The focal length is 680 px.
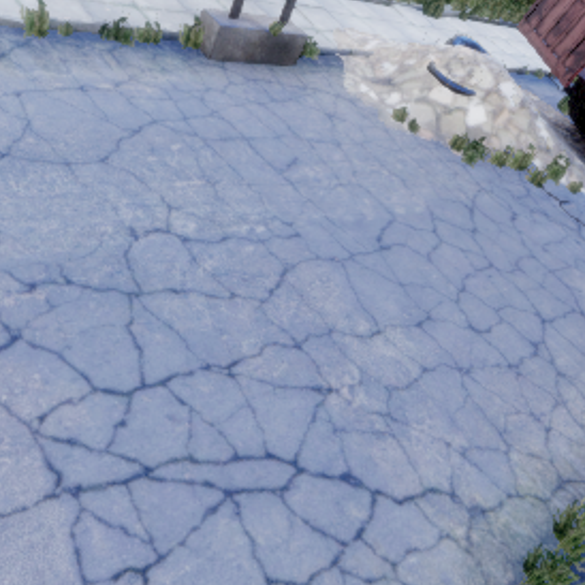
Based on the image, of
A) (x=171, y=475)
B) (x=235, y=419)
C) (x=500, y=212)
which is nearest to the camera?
(x=171, y=475)

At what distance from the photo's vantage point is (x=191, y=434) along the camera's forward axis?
5311mm

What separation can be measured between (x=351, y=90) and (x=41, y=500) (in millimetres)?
8785

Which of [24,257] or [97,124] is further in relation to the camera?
[97,124]

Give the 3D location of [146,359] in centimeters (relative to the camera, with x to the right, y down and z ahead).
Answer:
(-118, 52, 566)

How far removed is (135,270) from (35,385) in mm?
1592

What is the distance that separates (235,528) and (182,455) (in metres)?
0.65

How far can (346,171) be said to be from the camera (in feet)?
30.6

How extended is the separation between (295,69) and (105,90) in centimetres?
396

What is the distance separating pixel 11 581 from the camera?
4.14 meters

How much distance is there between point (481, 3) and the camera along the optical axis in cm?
1907

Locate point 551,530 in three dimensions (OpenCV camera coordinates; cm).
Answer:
(221, 199, 600)

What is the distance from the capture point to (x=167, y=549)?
4.62 m

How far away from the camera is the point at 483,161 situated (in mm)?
11298

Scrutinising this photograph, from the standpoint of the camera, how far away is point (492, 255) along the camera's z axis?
30.1 ft

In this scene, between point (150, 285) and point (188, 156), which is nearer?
point (150, 285)

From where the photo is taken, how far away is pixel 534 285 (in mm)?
9000

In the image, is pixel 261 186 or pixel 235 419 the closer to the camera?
pixel 235 419

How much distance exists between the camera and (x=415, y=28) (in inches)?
634

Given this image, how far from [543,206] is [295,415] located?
23.2 feet

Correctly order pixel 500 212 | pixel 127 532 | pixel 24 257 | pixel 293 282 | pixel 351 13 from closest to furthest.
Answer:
pixel 127 532
pixel 24 257
pixel 293 282
pixel 500 212
pixel 351 13

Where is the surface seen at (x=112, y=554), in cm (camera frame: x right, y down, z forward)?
(-112, 160, 447)

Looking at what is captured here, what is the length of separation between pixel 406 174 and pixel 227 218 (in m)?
3.61
